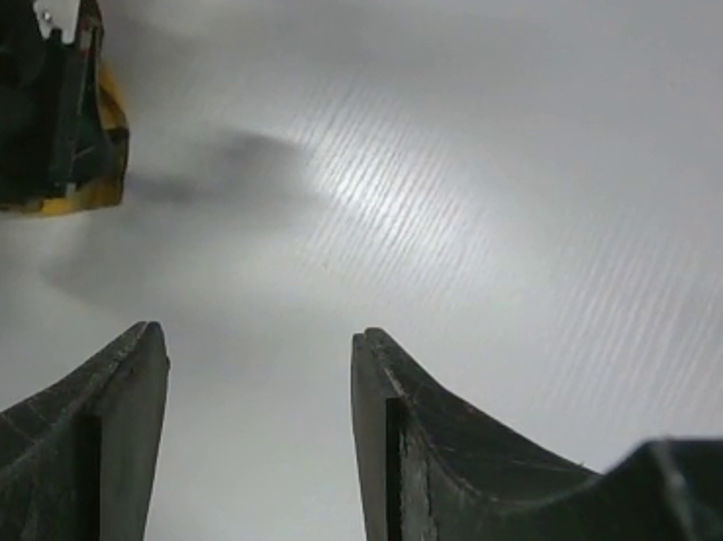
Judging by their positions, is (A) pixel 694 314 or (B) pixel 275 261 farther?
(B) pixel 275 261

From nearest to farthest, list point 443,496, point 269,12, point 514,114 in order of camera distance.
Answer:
1. point 443,496
2. point 514,114
3. point 269,12

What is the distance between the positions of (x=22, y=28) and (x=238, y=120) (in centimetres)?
19.8

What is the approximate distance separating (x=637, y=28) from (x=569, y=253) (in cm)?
12.9

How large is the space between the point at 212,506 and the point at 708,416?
0.785ft

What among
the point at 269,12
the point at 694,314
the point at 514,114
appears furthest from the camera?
the point at 269,12

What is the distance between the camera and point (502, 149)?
0.414m

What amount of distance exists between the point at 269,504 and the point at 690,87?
0.296m

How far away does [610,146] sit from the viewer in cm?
39.7

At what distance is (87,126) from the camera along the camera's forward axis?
41.3cm

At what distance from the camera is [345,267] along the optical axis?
0.419m

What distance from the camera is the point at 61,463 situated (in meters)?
0.081

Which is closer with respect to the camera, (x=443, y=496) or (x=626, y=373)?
(x=443, y=496)

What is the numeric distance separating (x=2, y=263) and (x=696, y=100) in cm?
42.4

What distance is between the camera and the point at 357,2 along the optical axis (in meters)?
0.476

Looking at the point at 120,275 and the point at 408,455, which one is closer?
the point at 408,455

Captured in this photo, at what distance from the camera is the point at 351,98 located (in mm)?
454

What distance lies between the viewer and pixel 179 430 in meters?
0.417

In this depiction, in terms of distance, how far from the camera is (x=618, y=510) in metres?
0.036

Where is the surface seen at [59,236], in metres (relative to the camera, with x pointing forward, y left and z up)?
(0.487, 0.198, 0.022)

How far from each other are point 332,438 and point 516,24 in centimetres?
24.8

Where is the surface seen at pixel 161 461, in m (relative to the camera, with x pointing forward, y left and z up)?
(0.415, 0.110, -0.104)

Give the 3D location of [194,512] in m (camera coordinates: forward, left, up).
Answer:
(0.400, 0.088, -0.127)
